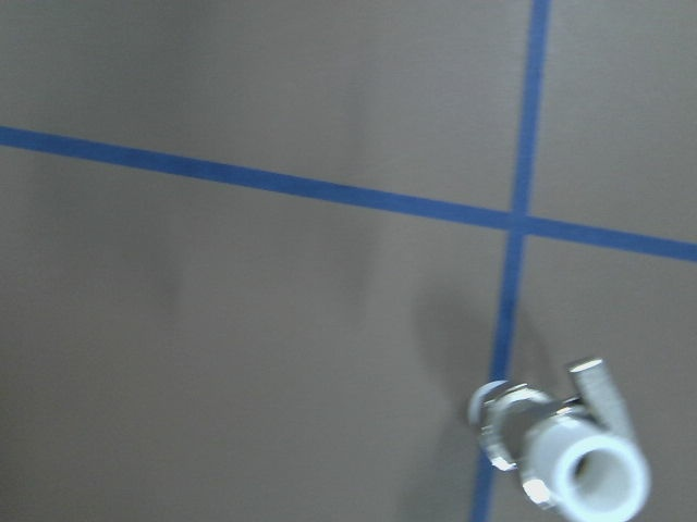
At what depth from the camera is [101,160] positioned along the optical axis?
265 mm

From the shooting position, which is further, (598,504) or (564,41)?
(564,41)

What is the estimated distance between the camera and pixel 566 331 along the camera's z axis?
27.0cm

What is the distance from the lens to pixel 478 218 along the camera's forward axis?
270 millimetres

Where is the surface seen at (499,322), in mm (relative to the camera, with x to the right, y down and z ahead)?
(80, 32, 269)

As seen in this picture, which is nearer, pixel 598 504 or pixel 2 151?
pixel 598 504

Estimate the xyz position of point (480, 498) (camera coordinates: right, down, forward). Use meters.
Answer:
(0.070, 0.125, 0.267)

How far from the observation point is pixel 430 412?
0.879 feet

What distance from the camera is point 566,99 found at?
0.27 meters

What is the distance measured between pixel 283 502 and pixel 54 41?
0.888 ft

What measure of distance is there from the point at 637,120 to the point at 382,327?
177mm

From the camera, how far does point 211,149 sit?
26.6 centimetres

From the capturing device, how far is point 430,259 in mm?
269

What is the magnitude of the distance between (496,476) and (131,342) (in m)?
0.20

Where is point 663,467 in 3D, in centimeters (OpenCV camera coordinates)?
(17.0, 11.0, 27.1)

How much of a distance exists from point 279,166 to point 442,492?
0.19 m

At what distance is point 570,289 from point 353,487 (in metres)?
0.16

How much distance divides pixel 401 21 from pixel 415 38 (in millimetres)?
12

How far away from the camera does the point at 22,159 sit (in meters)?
0.26

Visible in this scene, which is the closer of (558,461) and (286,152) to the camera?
(558,461)

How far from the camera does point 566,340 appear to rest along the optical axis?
0.886 ft
